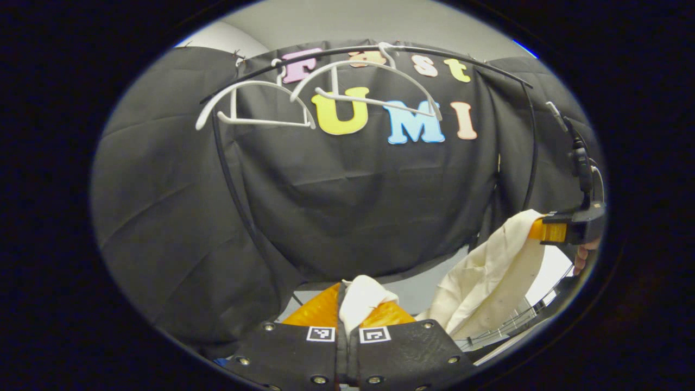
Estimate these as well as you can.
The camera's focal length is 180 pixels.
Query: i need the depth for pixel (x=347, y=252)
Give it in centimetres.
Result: 114.3 centimetres.
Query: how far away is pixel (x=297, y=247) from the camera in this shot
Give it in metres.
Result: 1.113 metres.
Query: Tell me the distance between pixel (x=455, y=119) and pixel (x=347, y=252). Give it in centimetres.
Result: 122.1 centimetres.
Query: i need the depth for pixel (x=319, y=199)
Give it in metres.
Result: 0.999 metres.
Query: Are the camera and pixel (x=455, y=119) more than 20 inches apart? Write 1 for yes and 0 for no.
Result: 1
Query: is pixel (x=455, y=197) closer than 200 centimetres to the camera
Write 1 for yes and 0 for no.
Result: 1
